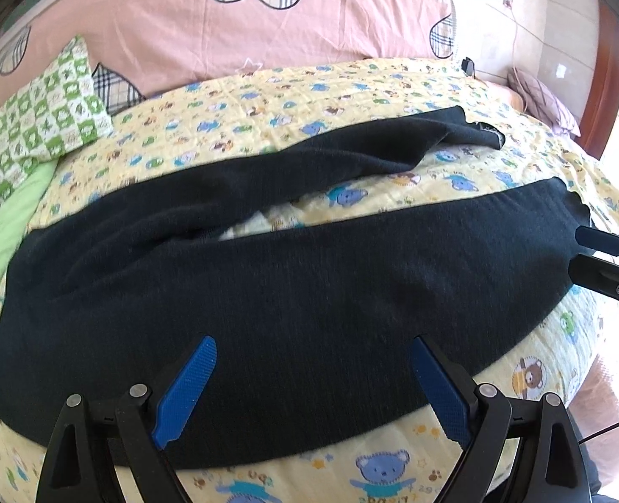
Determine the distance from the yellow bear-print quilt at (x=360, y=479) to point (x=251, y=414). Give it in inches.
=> 2.9
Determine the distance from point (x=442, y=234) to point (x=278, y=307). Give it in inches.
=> 5.2
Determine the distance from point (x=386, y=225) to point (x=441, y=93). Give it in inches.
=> 18.1
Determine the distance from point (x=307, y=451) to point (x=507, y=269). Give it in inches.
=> 7.3
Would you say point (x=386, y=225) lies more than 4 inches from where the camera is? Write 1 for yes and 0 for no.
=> 1
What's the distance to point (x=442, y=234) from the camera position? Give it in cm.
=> 18.0
